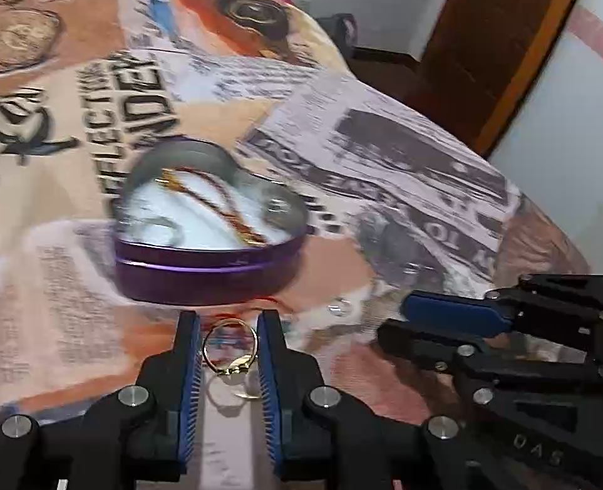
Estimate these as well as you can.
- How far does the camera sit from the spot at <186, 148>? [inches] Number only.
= 8.4
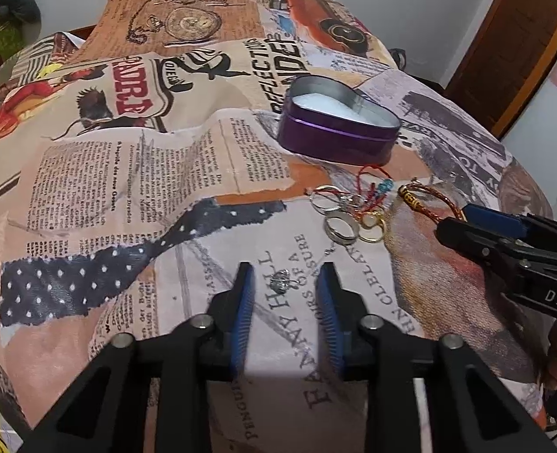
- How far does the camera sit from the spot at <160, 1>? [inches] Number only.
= 16.3
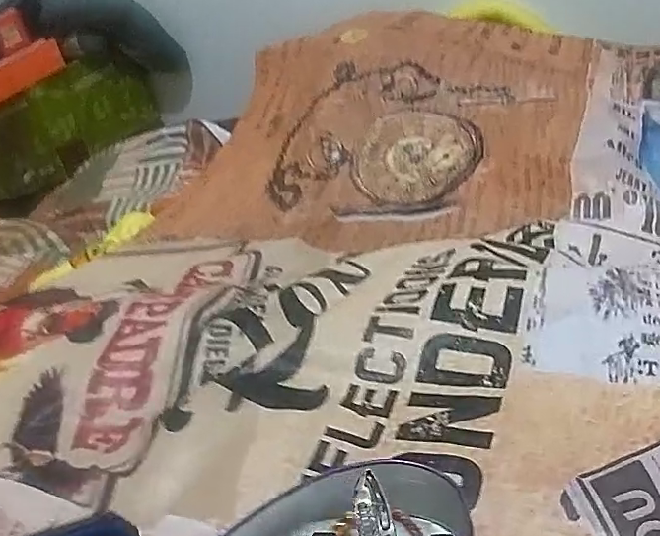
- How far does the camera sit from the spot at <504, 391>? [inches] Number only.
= 9.7
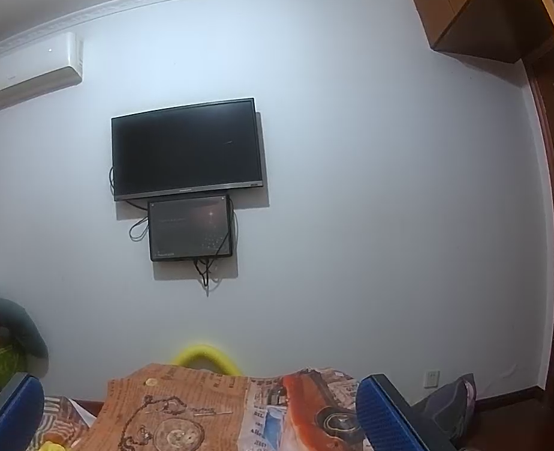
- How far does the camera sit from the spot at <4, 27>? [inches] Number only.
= 64.2
